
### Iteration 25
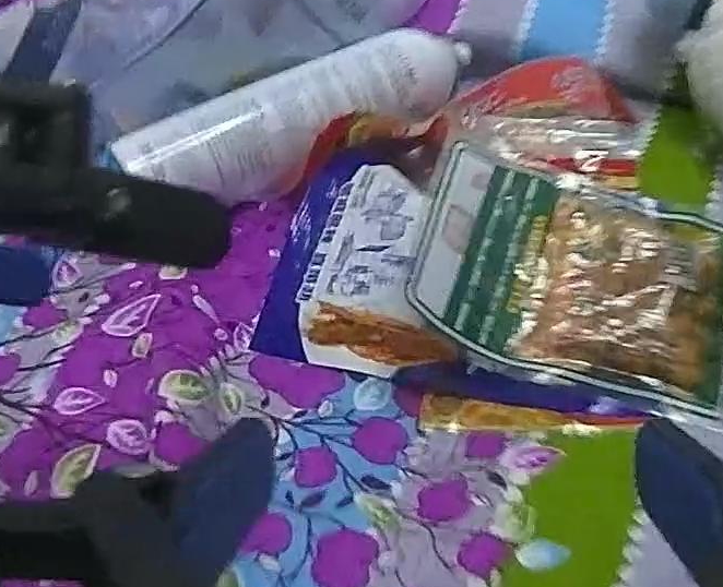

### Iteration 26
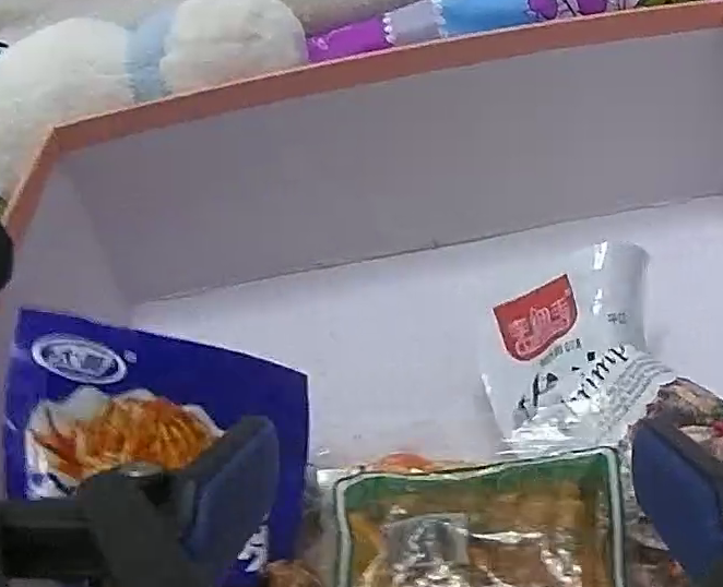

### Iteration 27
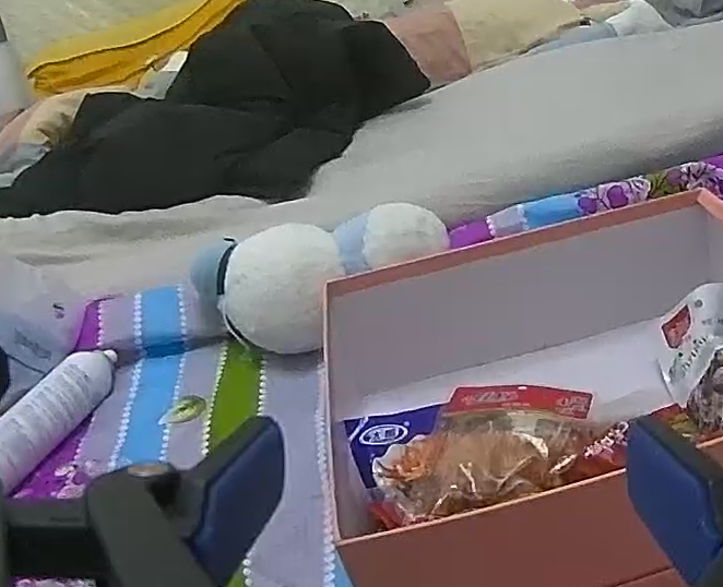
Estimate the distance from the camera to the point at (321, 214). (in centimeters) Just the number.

97.5

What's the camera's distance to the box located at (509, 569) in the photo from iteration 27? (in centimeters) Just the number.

42.4

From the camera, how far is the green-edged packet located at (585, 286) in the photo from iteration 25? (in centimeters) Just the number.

34.3

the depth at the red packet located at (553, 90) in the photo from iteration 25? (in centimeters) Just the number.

43.6

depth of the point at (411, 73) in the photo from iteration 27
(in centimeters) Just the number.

121.3

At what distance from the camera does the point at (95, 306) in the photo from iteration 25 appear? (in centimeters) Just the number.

38.2

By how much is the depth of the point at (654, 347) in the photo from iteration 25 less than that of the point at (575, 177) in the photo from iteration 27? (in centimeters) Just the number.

59.6

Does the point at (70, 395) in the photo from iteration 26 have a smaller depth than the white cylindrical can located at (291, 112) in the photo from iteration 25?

Yes

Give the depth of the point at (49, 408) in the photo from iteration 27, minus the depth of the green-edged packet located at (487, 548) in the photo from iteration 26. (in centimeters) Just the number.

51.4

